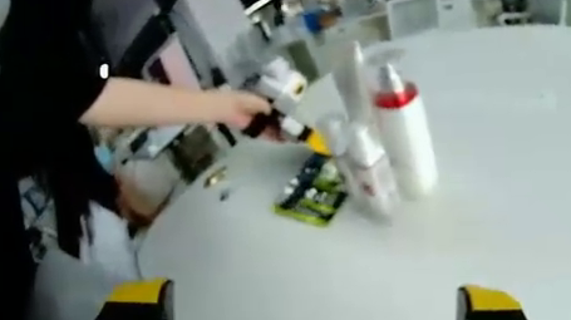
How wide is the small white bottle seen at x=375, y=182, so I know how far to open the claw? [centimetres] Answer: 4.0
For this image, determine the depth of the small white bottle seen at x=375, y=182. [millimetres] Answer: 257
